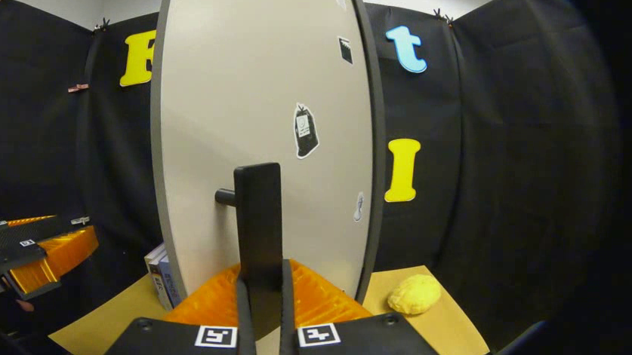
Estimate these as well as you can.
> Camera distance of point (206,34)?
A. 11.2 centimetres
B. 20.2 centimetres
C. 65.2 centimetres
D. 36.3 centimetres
A
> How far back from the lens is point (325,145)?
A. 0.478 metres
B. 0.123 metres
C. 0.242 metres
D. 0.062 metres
C
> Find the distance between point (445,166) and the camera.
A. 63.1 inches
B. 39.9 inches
B
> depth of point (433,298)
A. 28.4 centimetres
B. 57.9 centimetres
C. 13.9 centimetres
B
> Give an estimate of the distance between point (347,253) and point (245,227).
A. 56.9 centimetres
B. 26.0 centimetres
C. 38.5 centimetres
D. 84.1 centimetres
B
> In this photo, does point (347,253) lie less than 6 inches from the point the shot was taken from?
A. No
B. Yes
A
